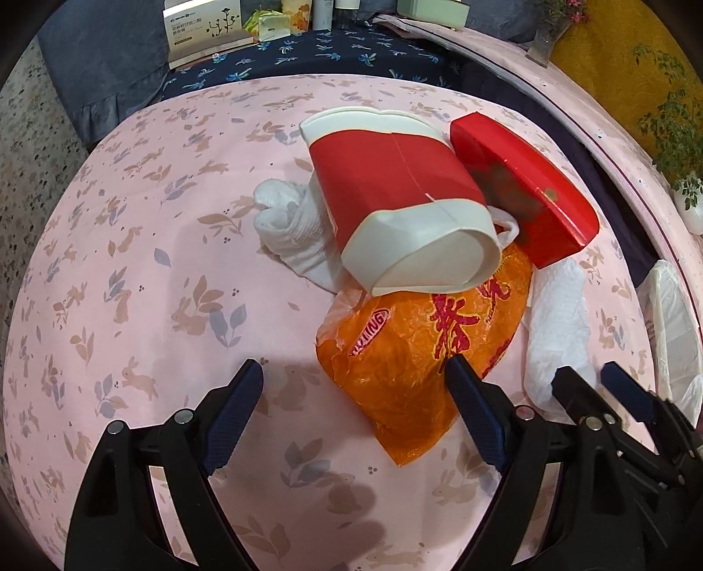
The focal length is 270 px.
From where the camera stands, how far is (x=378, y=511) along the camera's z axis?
0.09m

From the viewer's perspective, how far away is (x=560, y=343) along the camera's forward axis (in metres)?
0.12

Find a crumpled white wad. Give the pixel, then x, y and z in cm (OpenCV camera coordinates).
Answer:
(295,224), at (-2.7, -2.9, 12.3)

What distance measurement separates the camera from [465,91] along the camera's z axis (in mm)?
566

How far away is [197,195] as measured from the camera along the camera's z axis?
6.37 inches

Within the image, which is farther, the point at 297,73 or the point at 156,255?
the point at 297,73

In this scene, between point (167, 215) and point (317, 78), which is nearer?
point (167, 215)

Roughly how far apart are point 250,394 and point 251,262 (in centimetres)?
7.3

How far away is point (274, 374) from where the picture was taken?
0.392 ft

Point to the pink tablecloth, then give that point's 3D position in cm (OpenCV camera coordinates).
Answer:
(154,272), at (-12.3, -0.8, 13.5)

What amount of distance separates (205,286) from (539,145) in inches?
14.73

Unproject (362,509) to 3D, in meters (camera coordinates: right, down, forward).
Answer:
(0.005, 0.104, 0.094)

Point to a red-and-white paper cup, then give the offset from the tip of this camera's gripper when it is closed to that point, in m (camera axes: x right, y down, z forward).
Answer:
(396, 211), offset (0.014, -0.057, -0.051)

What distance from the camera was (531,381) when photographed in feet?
0.40

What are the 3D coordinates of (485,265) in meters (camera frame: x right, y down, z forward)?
(0.051, -0.007, 0.094)

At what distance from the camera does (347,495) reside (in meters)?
0.10

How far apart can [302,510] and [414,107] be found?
1.105ft

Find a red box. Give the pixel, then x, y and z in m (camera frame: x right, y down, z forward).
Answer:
[523, 193], at (0.081, -0.043, 0.104)

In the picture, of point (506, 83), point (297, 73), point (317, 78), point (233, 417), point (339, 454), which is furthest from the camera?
point (506, 83)

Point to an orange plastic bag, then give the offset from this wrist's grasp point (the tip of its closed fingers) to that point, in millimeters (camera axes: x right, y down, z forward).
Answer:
(418,352), offset (27, -8, -25)

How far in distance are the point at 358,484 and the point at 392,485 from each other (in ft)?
0.05

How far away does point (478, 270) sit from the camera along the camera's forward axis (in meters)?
0.10
